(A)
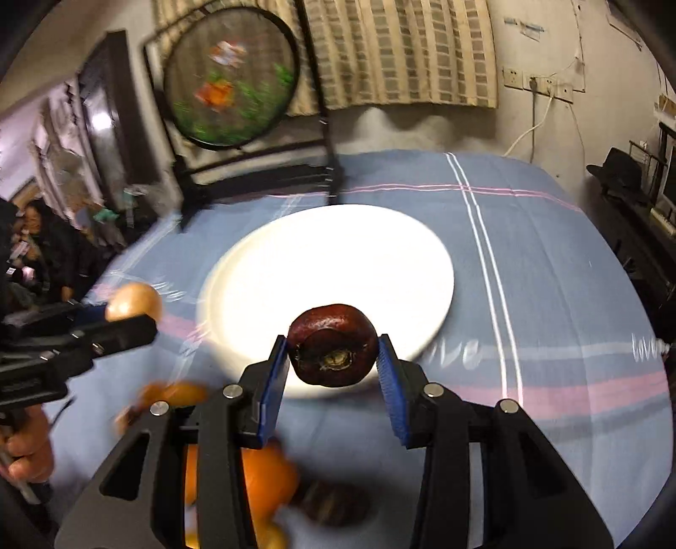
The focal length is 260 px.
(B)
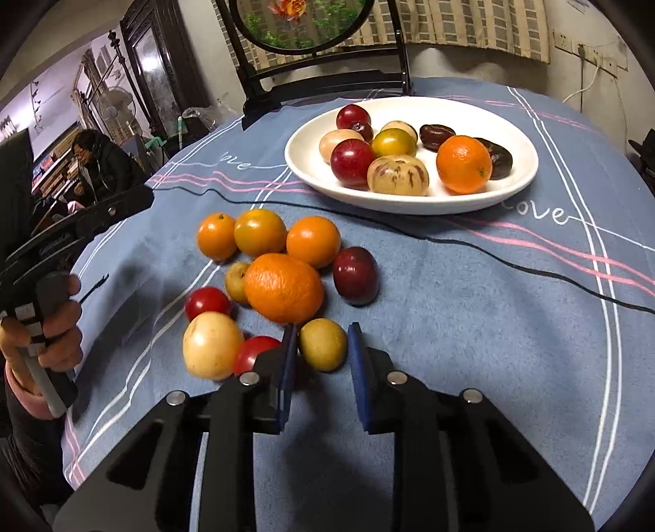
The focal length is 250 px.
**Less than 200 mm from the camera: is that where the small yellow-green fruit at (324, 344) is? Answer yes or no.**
Yes

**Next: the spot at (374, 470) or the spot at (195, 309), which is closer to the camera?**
The spot at (374, 470)

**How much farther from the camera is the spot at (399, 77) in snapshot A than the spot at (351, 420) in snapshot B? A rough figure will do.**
578 mm

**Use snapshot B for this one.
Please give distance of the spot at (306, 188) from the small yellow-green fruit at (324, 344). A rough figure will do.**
161 mm

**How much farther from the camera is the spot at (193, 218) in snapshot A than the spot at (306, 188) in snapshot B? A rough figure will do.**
273 mm

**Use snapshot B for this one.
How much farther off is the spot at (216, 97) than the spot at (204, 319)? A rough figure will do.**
1128 mm

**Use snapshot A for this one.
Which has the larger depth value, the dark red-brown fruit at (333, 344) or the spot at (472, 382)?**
The spot at (472, 382)

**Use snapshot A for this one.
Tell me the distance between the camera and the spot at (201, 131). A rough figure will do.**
403 mm

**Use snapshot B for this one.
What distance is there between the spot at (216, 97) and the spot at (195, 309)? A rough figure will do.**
1704 mm

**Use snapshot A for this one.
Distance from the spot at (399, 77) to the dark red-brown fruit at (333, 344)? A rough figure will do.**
942 mm

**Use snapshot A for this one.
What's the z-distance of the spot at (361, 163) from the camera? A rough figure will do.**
524 mm

